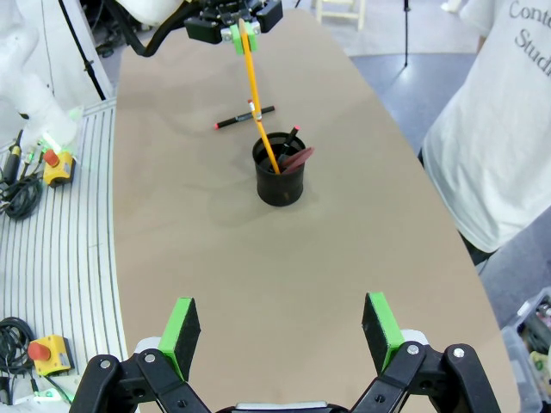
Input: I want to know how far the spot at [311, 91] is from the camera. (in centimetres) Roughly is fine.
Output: ~67 centimetres
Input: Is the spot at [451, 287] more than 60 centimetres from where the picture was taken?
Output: nope
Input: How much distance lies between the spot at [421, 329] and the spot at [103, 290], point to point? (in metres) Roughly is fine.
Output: ~0.63 metres
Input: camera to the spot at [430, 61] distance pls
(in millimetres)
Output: ~2224 millimetres
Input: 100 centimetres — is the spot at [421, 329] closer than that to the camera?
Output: yep
